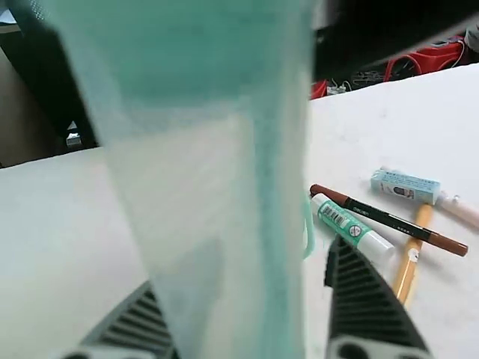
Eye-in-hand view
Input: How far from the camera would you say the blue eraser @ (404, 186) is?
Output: about 0.293 metres
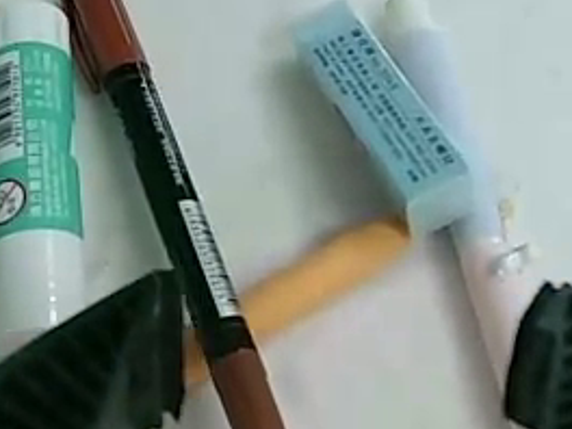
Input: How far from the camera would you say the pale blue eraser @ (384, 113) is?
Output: about 0.199 metres
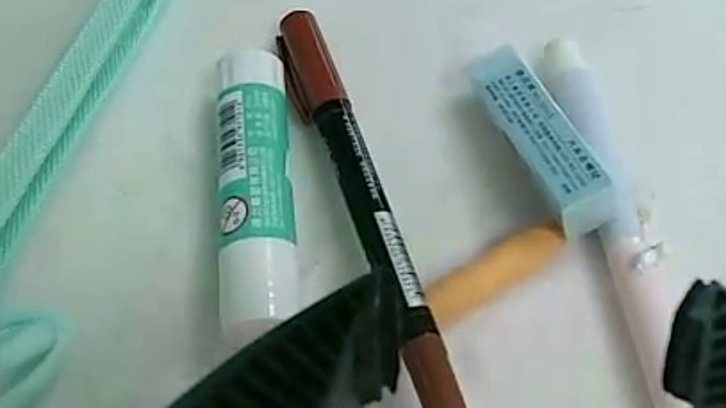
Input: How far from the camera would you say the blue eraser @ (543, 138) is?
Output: about 0.199 metres
